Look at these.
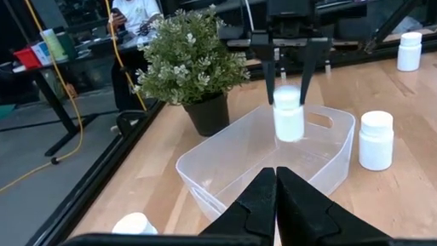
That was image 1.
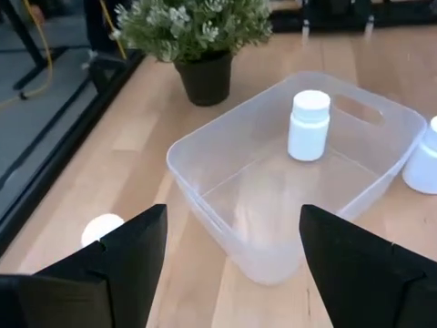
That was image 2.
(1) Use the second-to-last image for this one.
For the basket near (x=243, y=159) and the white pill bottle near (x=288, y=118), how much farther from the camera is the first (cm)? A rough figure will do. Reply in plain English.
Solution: 6 centimeters, approximately.
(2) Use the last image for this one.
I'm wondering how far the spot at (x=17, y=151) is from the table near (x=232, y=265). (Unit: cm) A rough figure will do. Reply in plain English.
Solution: They're about 195 centimeters apart.
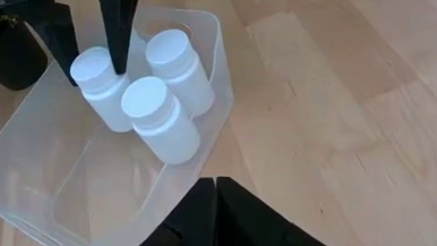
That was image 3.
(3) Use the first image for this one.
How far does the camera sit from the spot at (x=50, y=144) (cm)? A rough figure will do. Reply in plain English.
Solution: Roughly 275 centimeters from the viewpoint.
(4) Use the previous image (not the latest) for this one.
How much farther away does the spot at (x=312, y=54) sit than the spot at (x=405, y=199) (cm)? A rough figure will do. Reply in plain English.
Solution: 21 centimeters, approximately.
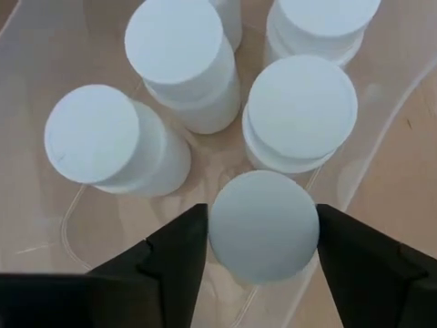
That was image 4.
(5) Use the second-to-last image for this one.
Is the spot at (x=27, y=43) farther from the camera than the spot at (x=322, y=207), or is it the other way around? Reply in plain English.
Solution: The spot at (x=27, y=43) is further.
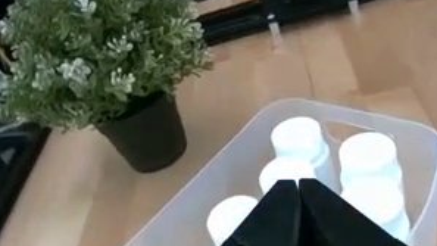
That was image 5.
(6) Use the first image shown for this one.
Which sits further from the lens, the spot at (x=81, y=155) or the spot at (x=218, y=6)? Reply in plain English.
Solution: I think the spot at (x=81, y=155).
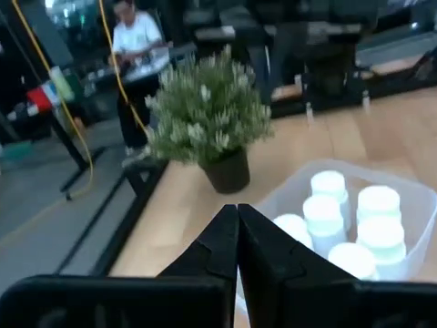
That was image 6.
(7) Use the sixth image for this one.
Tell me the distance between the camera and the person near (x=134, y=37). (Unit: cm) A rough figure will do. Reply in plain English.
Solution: About 262 centimeters from the camera.
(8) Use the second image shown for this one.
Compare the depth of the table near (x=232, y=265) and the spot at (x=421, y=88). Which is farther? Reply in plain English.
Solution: The spot at (x=421, y=88).
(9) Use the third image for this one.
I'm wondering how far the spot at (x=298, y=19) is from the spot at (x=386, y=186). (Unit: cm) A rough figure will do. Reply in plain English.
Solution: Somewhere around 18 centimeters.
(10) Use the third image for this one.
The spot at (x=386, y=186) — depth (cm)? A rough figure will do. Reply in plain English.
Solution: I'd say 25 centimeters.
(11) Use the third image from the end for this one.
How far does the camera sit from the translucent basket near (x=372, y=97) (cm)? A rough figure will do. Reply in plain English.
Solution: I'd say 16 centimeters.
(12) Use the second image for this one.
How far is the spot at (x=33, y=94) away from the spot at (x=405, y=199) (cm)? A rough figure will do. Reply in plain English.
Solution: roughly 260 centimeters
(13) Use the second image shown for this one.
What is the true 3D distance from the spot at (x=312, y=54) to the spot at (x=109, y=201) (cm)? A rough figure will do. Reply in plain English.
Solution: Looks like 40 centimeters.
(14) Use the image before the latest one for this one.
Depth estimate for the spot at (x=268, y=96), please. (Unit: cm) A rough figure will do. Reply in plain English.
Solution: Estimated at 52 centimeters.
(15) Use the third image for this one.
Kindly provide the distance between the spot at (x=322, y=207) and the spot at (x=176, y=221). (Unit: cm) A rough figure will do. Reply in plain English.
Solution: approx 20 centimeters
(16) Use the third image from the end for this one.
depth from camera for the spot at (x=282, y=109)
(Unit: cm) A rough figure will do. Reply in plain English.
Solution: Its depth is about 10 centimeters.
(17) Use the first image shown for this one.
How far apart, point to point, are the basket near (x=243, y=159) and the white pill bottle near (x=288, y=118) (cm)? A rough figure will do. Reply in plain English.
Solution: Around 10 centimeters.
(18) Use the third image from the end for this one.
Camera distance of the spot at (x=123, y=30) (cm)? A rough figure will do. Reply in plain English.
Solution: Depth: 19 centimeters.
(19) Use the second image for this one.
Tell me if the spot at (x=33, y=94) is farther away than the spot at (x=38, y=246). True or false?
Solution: true
